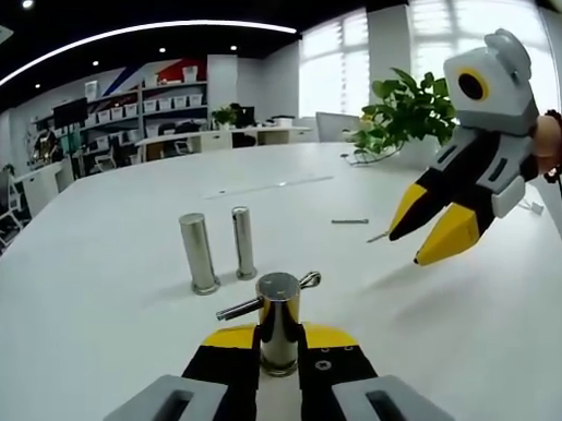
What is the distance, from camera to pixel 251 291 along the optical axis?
0.179 meters

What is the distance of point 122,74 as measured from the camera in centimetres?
364.5

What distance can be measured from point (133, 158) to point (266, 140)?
104.14 inches

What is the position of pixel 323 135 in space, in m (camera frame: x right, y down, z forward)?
(0.308, -0.541, 1.595)

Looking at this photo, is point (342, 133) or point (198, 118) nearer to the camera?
point (342, 133)

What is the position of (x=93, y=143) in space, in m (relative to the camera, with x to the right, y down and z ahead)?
(-3.923, -1.487, 3.529)

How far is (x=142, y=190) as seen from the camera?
1.487ft

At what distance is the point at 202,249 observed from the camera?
163mm

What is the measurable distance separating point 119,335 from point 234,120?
3.511 m

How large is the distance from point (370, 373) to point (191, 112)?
211.66 inches

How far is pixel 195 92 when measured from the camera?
175.51 inches

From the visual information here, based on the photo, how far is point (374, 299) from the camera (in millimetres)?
167

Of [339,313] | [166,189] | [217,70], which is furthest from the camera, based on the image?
[217,70]

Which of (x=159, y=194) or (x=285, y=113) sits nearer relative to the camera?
(x=159, y=194)

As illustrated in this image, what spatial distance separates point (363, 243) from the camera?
0.250 meters

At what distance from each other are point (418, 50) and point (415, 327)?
2942 millimetres

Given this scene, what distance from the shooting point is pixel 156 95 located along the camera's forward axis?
406.9 cm

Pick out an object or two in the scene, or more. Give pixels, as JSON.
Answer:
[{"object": "cotter pin", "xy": [239, 309]}]
